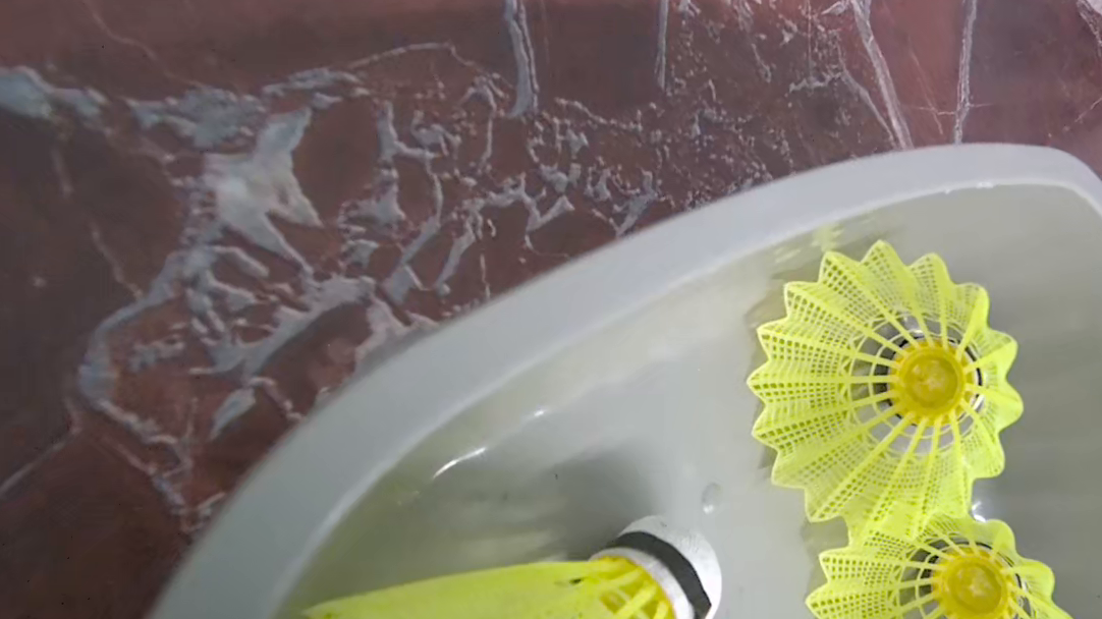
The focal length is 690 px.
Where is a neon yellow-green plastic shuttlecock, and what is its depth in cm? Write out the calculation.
Pixel: (883, 388)
Opposite edges: (856, 262), (914, 521)
Size in pixels = sqrt((914 - 856)**2 + (521 - 262)**2) = 265 px
True size ~ 6.2 cm
Distance = focal length * true size / size in pixels = 690 * 6.2 / 265 = 16.1 cm
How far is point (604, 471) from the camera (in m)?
0.152
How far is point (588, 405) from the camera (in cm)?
14.8
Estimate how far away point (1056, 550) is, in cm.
23.0
